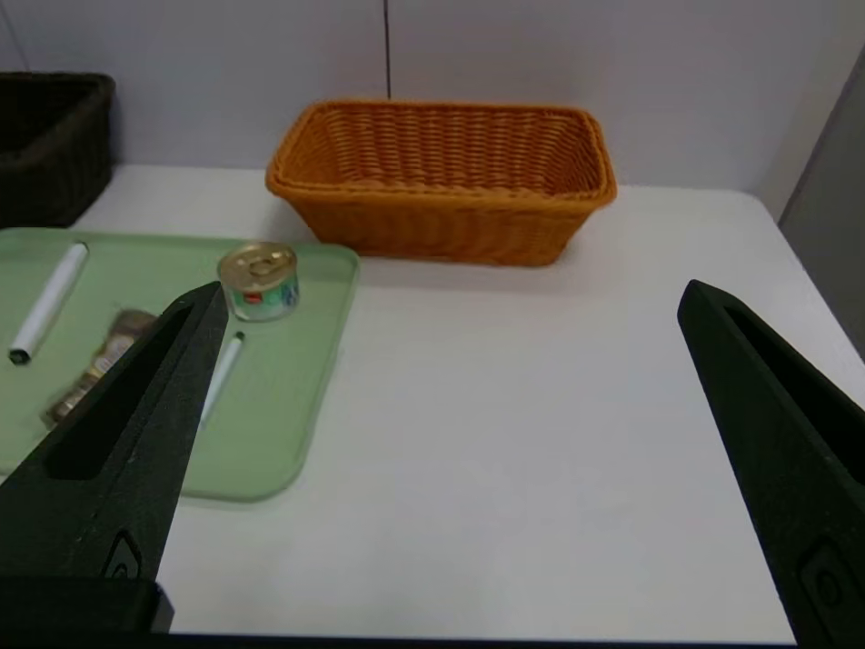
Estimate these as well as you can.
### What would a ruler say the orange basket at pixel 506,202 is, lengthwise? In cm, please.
28 centimetres

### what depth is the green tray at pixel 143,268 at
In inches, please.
21 inches

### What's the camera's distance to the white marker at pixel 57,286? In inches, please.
20 inches

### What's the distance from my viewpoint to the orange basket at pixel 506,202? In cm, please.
46 centimetres

